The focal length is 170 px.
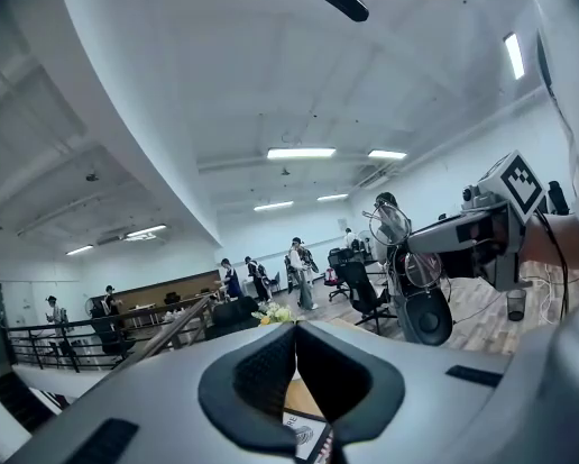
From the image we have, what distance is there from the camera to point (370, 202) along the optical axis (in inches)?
244.65

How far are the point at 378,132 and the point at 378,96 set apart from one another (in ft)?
4.251

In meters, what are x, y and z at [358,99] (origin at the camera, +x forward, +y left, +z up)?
(2.706, -1.320, 2.593)

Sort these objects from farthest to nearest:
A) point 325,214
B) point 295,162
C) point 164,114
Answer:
point 325,214
point 295,162
point 164,114

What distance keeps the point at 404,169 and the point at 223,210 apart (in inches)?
239.29

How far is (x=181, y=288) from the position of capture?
5.025 metres

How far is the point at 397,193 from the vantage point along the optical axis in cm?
523.5

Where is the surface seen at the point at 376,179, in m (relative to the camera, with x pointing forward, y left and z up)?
(5.431, -3.023, 1.873)

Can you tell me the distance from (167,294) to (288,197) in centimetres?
525.9

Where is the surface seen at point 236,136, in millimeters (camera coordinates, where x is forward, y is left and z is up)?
(2967, 1019, 1842)

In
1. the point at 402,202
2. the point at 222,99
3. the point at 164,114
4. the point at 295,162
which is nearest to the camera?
the point at 164,114

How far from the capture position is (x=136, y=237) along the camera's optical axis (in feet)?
13.047

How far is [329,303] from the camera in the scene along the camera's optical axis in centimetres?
387.7

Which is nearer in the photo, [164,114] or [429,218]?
[164,114]

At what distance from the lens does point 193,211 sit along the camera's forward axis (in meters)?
2.287

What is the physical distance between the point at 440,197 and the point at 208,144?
6.100m

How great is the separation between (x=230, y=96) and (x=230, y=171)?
77.37 inches

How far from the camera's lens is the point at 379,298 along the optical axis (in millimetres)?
1979

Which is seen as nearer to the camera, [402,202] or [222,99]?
[222,99]

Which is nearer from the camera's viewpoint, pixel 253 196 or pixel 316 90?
pixel 316 90

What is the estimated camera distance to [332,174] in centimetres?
561.0

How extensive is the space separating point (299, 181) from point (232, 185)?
2.116m

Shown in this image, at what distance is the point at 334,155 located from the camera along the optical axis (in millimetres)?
4393
